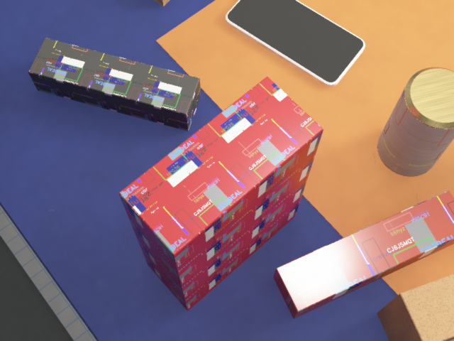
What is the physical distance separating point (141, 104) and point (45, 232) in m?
0.169

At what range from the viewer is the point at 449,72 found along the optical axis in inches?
23.76

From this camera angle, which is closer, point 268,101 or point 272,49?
point 268,101

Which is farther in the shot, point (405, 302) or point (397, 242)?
point (397, 242)

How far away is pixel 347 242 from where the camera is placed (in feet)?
2.047

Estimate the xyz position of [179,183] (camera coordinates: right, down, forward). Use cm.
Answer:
(-3.5, 1.0, 46.8)

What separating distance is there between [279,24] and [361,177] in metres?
0.212

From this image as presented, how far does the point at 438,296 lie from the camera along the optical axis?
1.808ft

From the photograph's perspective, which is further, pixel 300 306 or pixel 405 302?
pixel 300 306

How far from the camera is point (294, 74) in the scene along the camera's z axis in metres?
0.744

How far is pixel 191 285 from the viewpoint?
559mm

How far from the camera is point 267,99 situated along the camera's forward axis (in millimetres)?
497

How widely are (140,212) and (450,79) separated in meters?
0.329

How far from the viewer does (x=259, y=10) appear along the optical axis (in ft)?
2.522

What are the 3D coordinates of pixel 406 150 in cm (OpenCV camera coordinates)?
(18.1, -2.0, 64.2)

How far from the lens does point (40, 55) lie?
70.4 centimetres

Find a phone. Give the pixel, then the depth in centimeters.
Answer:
[298,37], 75.4 centimeters

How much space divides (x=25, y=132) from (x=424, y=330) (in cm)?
46.4
